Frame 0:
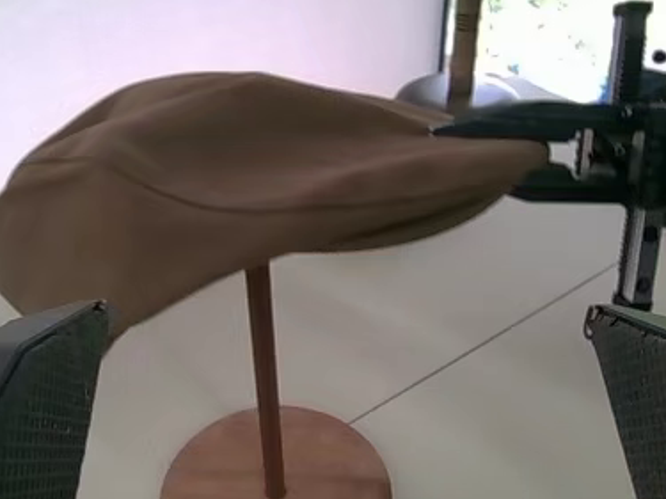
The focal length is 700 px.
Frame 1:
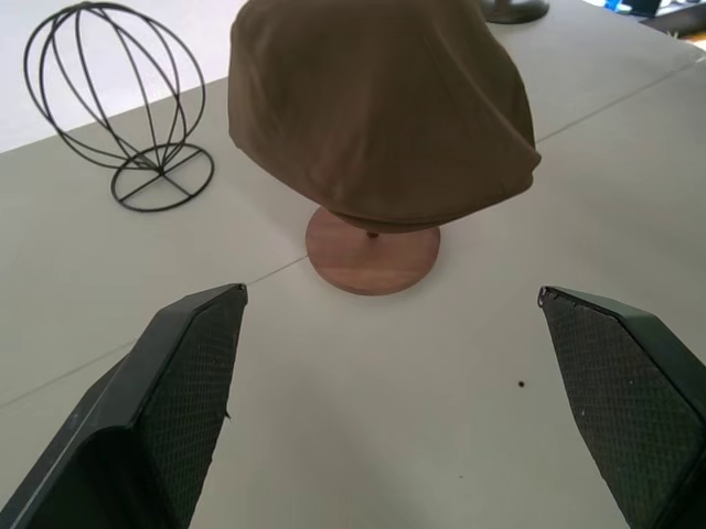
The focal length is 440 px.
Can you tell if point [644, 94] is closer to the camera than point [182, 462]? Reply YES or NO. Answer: NO
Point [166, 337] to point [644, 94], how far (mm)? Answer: 740 mm
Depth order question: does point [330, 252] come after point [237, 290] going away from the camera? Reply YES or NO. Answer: YES
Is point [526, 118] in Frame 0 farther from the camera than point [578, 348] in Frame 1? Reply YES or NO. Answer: YES
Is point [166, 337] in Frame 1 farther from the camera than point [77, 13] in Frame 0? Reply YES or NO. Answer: NO
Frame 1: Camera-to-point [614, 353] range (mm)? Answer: 76 mm
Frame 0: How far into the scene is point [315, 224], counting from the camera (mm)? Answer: 234 mm
